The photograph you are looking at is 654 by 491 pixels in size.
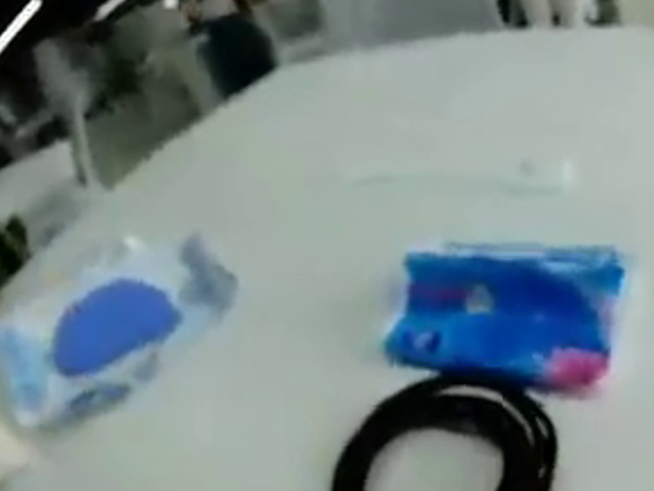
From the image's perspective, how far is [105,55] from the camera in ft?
13.891

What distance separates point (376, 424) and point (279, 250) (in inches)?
8.78

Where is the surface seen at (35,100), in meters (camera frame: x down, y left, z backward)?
(-1.617, 2.952, -4.150)

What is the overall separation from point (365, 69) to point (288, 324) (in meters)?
0.667

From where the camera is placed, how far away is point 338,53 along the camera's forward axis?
1.076 metres

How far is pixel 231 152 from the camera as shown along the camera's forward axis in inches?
27.78

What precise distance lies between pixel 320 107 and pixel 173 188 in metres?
0.258

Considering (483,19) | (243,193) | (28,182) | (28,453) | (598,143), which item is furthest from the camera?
(28,182)

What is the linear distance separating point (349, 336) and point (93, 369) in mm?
206

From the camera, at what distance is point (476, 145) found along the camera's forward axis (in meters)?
0.462

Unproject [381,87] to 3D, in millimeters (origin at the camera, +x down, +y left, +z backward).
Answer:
(-252, -85, -728)

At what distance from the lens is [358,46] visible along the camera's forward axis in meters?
1.113

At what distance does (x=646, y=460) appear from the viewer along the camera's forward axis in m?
0.167

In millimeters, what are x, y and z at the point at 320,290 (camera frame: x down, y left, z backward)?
(33, 5, -352)

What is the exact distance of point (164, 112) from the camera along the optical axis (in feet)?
14.573

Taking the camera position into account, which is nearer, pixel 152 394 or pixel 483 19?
pixel 152 394

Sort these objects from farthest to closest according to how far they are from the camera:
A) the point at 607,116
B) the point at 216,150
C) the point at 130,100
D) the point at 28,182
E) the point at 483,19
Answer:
the point at 130,100 → the point at 28,182 → the point at 483,19 → the point at 216,150 → the point at 607,116

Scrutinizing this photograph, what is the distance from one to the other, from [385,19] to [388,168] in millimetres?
741

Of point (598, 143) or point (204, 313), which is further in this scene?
point (598, 143)

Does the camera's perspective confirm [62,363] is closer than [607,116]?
Yes

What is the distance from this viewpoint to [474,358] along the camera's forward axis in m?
0.244

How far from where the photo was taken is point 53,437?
0.313 meters

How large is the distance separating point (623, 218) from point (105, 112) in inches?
194.99
